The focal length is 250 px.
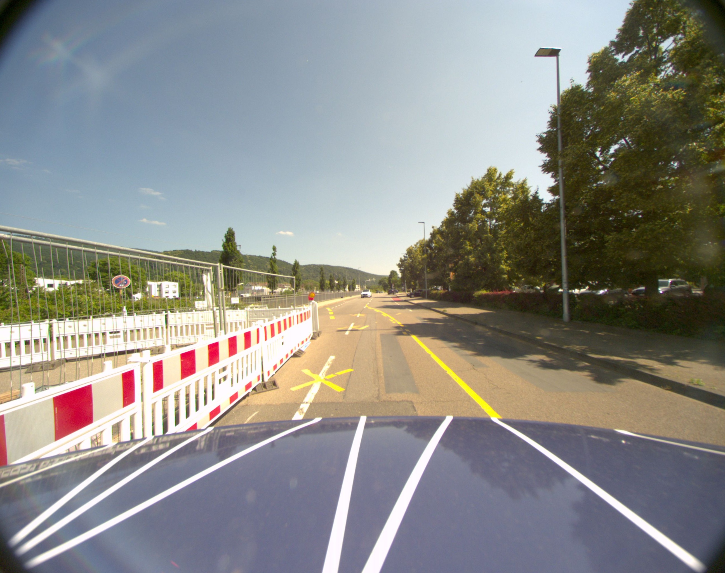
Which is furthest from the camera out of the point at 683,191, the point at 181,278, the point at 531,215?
the point at 531,215

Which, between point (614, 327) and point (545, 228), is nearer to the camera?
point (614, 327)

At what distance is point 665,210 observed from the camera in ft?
21.0

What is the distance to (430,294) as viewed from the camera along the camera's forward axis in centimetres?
3189

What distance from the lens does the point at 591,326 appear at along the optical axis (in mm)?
8672

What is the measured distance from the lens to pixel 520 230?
1181 centimetres

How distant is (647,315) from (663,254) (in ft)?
5.41

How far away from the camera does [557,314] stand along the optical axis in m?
10.2

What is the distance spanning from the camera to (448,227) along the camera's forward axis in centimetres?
2244

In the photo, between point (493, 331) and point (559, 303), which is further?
point (559, 303)

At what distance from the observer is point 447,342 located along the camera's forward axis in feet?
25.9

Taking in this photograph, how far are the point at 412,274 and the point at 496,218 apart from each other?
3603cm

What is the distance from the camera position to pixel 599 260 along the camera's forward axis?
29.0 feet

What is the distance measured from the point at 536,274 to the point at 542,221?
2.52 m

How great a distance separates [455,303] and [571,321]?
42.3 feet

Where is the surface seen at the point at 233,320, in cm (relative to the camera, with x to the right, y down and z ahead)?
(-419, 101, 820)

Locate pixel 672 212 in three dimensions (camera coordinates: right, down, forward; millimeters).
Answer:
(7622, -1900, 6281)

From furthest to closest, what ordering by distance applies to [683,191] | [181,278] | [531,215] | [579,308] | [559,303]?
[531,215], [559,303], [579,308], [683,191], [181,278]

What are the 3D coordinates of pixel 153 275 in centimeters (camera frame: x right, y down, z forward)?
(-233, -15, 282)

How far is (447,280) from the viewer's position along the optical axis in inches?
1254

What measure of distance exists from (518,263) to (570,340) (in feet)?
17.6

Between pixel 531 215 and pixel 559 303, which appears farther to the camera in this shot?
pixel 531 215

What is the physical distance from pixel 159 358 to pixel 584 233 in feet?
49.5
